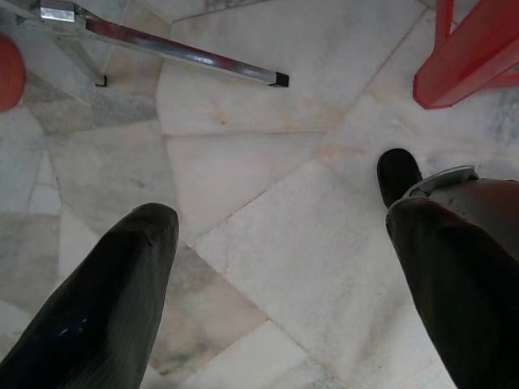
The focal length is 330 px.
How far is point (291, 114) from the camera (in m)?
0.641
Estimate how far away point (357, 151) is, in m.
0.621
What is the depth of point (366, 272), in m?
0.639
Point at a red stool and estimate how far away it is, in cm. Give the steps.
Location: (11, 62)
Endpoints: (12, 42), (12, 106)
Size in the image = 106 − 42 = 64 px
Physical size ≈ 14.5 cm
Distance = focal length × physical size / size in the image = 330 × 14.5 / 64 = 74.8 cm
